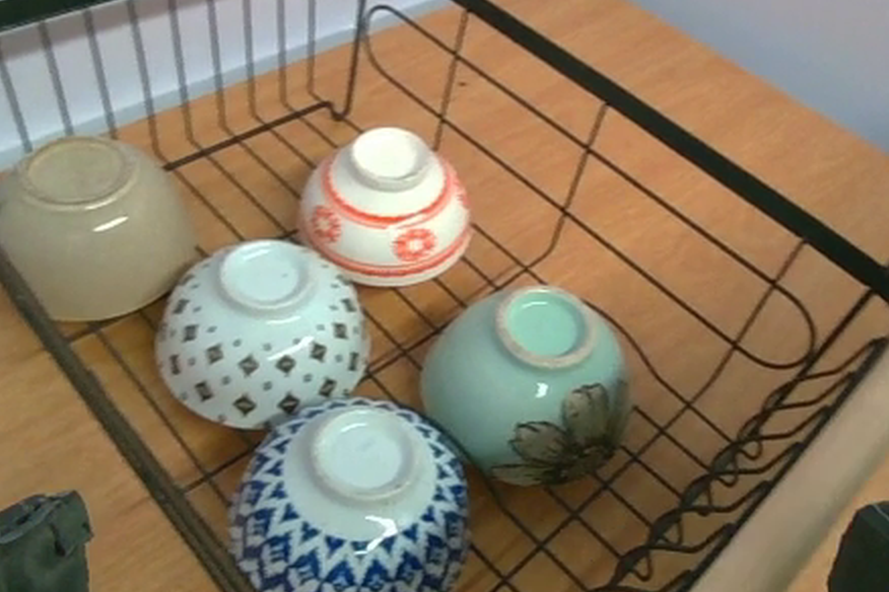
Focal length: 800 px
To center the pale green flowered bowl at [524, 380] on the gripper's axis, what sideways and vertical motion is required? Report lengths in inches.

right by 1.2 inches, down by 6.1 inches

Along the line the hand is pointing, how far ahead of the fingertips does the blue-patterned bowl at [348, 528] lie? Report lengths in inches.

7.1 inches

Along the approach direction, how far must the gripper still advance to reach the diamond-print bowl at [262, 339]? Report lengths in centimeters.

26.9 centimeters

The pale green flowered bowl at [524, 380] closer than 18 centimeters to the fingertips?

no

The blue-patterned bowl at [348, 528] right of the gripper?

no

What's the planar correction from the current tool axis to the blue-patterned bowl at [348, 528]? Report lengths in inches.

left by 1.9 inches, down by 6.9 inches

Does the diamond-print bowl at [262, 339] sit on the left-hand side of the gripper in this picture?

yes

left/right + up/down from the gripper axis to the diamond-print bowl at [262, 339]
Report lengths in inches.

left by 4.0 inches, down by 5.4 inches

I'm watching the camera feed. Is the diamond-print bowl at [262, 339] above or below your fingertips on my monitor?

above

